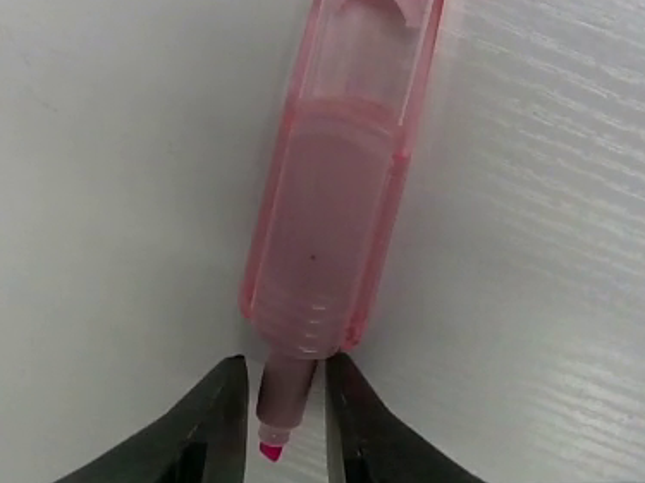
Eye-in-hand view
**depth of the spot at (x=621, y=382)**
14 cm

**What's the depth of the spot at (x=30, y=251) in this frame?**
15 cm

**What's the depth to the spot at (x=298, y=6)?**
13 cm

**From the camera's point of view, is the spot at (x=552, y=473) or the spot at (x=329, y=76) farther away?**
the spot at (x=552, y=473)

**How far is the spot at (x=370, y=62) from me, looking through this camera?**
12 cm

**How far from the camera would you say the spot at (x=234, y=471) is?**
13 cm

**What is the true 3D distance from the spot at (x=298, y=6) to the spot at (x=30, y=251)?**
8 cm

